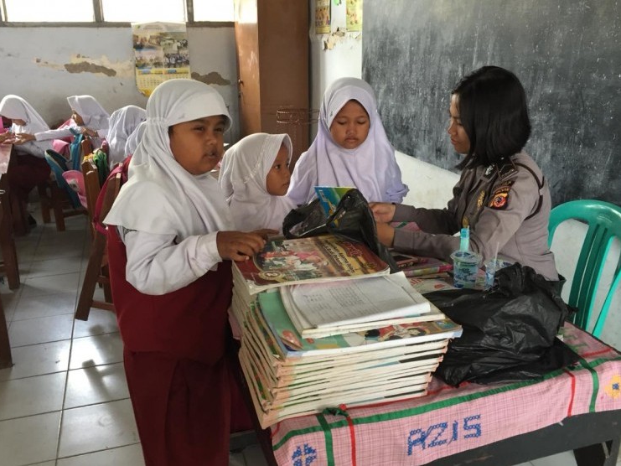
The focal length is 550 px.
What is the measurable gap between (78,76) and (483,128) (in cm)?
500

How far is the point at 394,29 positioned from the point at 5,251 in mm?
2772

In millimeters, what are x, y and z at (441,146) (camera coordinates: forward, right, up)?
(2984, 711, 472)

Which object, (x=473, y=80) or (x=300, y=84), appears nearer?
(x=473, y=80)

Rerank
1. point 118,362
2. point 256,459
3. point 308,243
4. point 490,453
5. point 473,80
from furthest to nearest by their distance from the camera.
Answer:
point 118,362
point 256,459
point 473,80
point 308,243
point 490,453

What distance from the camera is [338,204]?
1.29 meters

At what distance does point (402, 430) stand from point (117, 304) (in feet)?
2.94

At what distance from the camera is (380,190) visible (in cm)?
240

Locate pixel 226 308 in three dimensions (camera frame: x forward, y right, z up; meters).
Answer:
(1.54, -0.24, -0.21)

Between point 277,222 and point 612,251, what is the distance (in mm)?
1172

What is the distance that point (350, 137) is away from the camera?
88.2 inches

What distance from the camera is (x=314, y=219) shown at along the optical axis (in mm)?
1405

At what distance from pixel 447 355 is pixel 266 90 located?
430cm

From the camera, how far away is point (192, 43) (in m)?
5.72

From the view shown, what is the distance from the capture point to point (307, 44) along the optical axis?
4.99 metres

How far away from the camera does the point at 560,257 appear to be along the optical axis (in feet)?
6.83

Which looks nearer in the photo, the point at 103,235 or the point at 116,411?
the point at 116,411

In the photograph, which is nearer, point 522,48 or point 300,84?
point 522,48

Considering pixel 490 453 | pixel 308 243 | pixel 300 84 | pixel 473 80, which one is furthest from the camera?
pixel 300 84

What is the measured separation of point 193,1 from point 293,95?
5.32 feet

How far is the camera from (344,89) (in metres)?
2.18

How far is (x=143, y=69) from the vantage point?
18.5 feet

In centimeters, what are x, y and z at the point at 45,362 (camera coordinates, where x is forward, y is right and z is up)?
(262, -127, -62)
